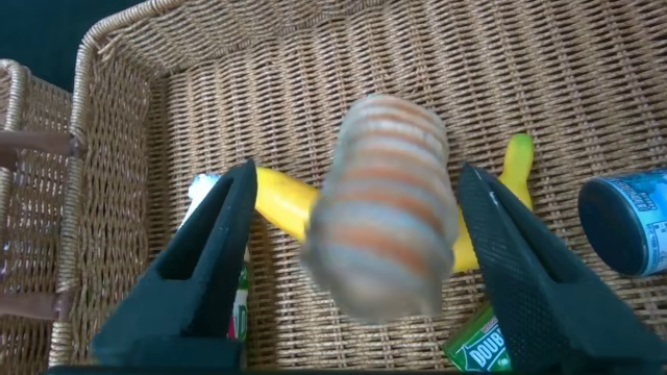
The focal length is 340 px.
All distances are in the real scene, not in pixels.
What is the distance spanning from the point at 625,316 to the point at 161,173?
302 mm

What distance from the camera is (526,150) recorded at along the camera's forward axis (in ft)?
0.653

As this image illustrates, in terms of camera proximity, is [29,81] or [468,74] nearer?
[468,74]

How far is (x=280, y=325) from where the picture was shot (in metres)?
0.228

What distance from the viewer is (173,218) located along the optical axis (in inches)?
10.76

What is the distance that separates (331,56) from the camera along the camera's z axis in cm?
26.5

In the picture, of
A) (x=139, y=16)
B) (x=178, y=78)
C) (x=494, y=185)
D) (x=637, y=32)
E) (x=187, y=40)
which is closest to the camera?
(x=494, y=185)

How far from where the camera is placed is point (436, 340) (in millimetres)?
200

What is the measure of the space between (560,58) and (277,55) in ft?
0.670

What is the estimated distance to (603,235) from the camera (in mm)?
171

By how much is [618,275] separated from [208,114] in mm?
303

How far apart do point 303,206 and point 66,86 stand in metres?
0.295

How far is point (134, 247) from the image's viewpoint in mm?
256

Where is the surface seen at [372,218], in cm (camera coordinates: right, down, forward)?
(1.7, 1.1, 14.2)

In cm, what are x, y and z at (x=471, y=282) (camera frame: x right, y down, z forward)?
(8.3, 5.5, 20.1)

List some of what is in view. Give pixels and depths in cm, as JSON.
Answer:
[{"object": "ridged tan-and-orange bread loaf", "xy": [380, 208], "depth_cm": 14.5}]

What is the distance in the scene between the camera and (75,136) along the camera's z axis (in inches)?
9.04

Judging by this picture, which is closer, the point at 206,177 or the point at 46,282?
the point at 206,177
